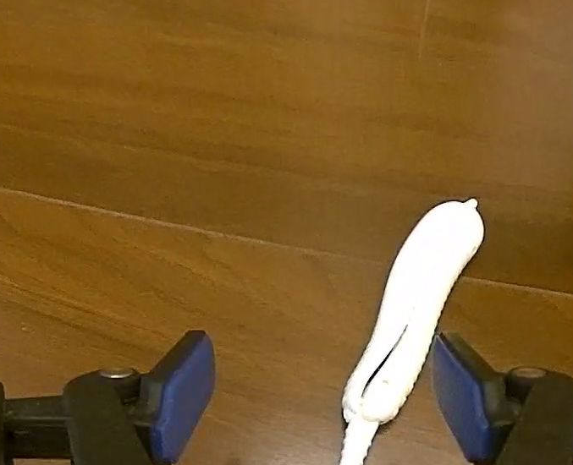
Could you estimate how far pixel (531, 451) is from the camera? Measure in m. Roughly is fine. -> 0.07
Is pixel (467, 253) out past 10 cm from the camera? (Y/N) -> Y
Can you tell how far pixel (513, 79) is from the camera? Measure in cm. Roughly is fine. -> 33
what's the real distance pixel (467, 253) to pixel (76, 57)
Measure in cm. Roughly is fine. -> 25
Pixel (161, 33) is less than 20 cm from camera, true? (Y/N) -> N
